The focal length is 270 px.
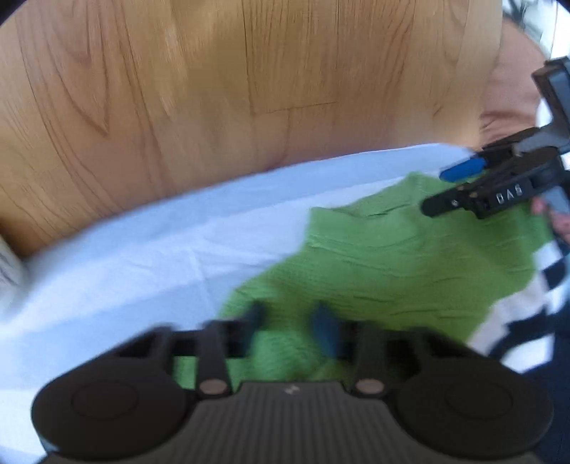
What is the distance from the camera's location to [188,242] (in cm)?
20.0

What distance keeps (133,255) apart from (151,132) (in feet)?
0.330

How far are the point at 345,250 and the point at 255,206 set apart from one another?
0.087 meters

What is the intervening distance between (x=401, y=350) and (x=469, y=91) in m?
0.356

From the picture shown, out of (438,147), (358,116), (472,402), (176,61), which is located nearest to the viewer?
(472,402)

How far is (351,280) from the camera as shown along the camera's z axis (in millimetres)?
170

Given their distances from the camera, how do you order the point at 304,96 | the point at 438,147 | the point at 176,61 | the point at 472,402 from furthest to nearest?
the point at 438,147, the point at 304,96, the point at 176,61, the point at 472,402

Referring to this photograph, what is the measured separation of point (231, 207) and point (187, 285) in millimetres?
81

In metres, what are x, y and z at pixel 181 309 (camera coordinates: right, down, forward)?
(-0.073, 0.043, 0.163)

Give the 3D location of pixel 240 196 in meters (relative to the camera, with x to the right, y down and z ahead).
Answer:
(-0.045, -0.043, 0.233)

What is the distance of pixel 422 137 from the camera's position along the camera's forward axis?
297 millimetres

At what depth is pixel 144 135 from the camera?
17.4cm

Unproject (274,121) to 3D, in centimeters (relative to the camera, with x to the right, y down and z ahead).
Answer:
(-1.5, -10.9, 21.7)

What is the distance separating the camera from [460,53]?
0.201 m

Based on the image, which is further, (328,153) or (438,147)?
(438,147)

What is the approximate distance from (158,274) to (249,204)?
9.6 centimetres

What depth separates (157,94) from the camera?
15.5 cm

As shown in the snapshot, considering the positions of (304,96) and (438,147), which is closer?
(304,96)

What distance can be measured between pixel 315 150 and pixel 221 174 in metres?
0.098

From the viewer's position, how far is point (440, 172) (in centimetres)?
25.4

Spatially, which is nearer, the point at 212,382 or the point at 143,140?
the point at 212,382

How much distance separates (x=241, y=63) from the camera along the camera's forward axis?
0.165 m

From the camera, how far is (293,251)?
0.618 feet
